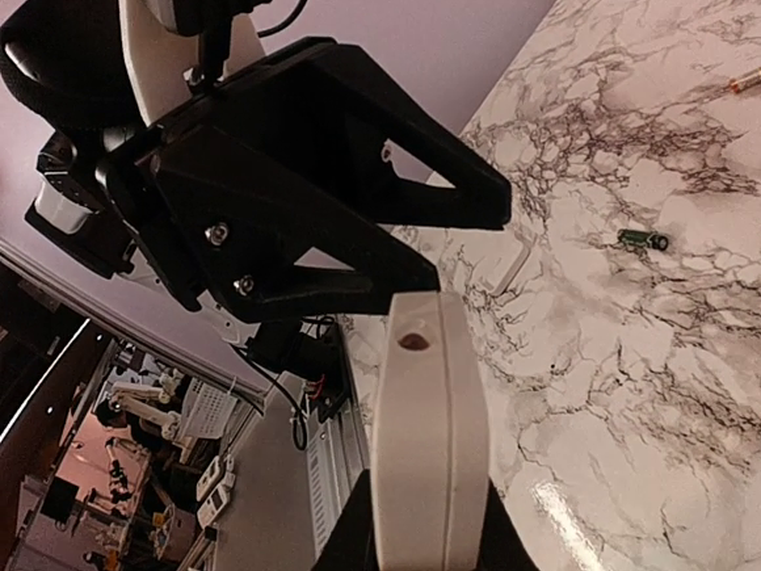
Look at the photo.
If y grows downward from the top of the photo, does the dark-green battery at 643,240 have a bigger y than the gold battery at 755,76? yes
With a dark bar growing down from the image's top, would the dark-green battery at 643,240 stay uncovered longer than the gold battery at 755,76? yes
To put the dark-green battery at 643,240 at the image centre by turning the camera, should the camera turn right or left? right
